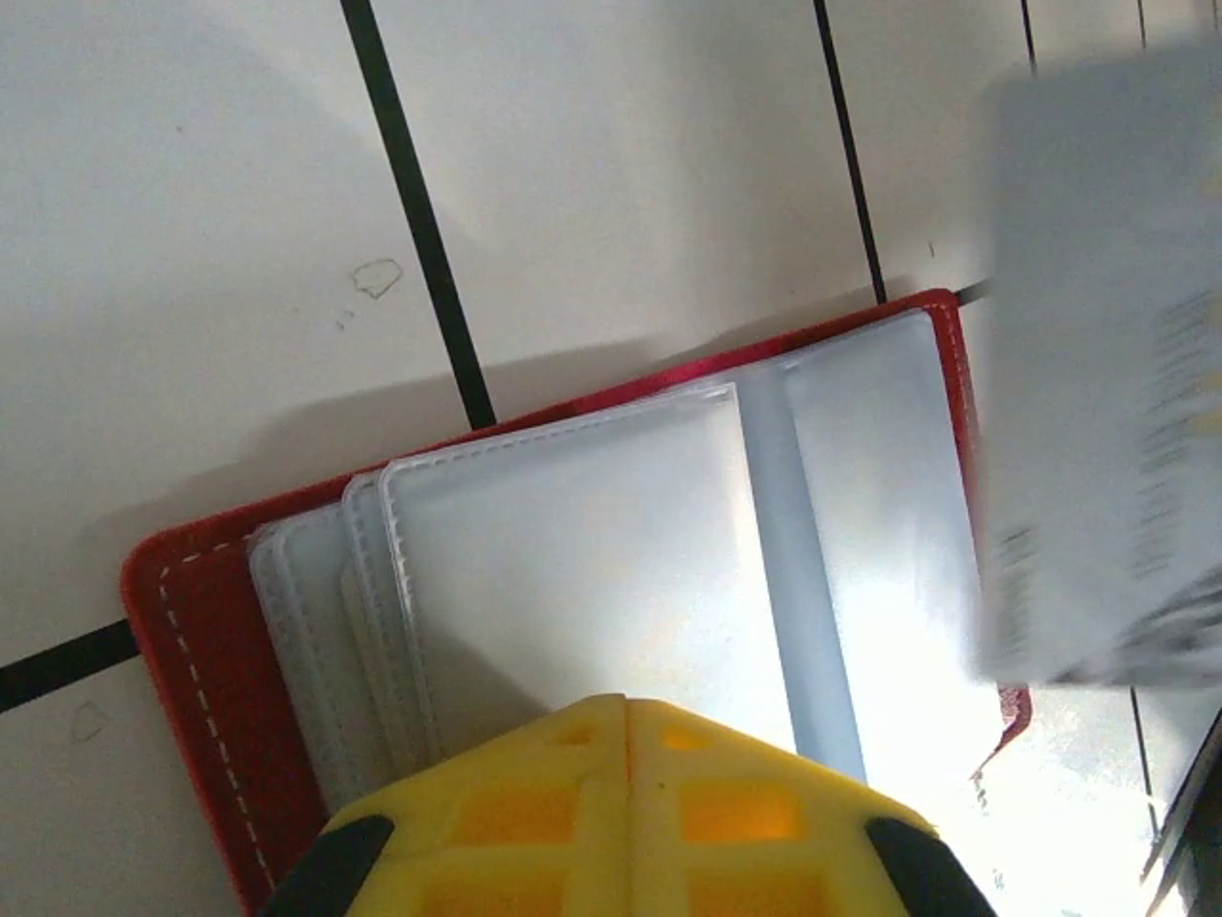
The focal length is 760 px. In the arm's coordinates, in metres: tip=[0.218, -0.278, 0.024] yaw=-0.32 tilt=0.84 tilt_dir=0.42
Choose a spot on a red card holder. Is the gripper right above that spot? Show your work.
Red card holder: at (188, 591)
Going straight down, the gripper lands at: (547, 711)
Error right in the picture ≈ -0.046 m
Error up in the picture ≈ 0.020 m
Picture right, in the arm's axes = (cos(yaw), sin(yaw)) = (cos(-0.32), sin(-0.32)) = (0.949, -0.315)
Picture up, in the arm's axes = (-sin(yaw), cos(yaw)) = (0.315, 0.949)
Move = error right × picture right + error up × picture up = -0.046 × (0.949, -0.315) + 0.020 × (0.315, 0.949) = (-0.037, 0.033) m
Target = tip + move = (0.218, -0.278) + (-0.037, 0.033) = (0.181, -0.245) m
Distance to move = √((-0.037)² + 0.033²) = 0.050 m
Lined up (within 0.02 m)? 0.050 ≥ 0.02, so no
